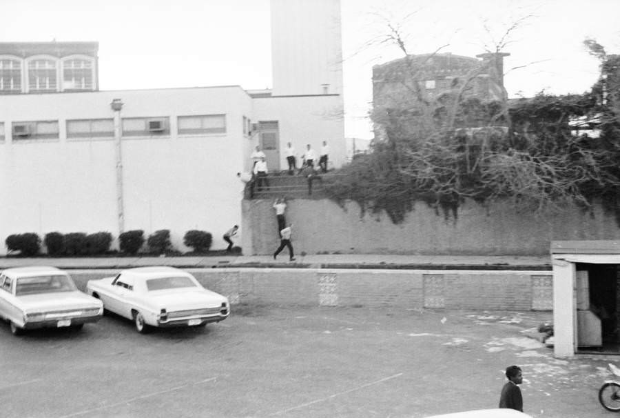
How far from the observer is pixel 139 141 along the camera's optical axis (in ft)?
81.8

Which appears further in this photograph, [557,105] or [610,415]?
[557,105]

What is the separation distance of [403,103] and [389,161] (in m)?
2.10

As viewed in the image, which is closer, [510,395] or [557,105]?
[510,395]

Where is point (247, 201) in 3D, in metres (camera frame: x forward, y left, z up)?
(23.31, 2.21, 0.28)

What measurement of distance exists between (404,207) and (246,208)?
5.52 meters

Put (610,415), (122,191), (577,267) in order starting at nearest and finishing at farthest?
(610,415)
(577,267)
(122,191)

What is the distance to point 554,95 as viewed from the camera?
73.5 ft

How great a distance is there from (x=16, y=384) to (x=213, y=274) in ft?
22.9

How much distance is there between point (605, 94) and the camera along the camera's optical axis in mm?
21703

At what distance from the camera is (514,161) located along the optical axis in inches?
816

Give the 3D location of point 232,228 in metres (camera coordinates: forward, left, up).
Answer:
(23.70, 2.80, -0.71)

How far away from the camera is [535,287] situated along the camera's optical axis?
15.4 m

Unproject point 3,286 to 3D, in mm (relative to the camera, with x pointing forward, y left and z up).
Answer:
(13695, 6382, -1615)

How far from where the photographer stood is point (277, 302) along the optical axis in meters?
16.4

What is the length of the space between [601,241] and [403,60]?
1301 centimetres

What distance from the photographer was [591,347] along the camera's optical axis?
11820mm

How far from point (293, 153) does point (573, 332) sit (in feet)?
54.4

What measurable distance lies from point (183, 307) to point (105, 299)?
2924mm

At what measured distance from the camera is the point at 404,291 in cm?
1587

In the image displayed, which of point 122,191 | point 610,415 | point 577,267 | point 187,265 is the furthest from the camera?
point 122,191

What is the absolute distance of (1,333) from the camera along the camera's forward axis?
516 inches
